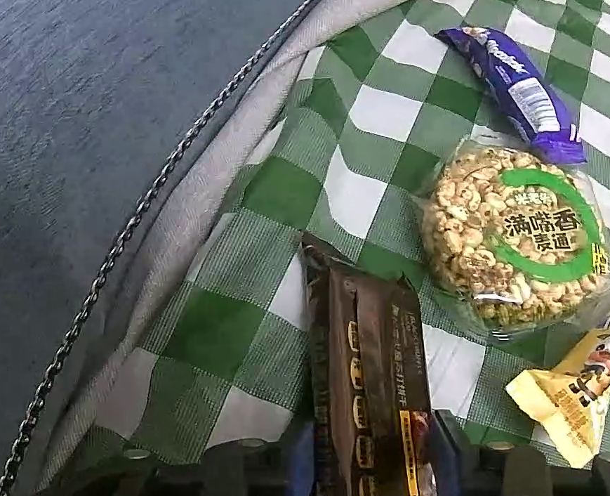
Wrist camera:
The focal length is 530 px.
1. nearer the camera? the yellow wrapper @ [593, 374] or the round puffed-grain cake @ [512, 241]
yellow wrapper
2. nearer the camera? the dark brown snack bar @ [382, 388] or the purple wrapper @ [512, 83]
dark brown snack bar
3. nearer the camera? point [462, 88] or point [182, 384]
point [182, 384]
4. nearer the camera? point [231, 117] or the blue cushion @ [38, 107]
blue cushion @ [38, 107]
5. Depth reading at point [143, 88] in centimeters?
14.2
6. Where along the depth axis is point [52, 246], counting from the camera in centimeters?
12.7
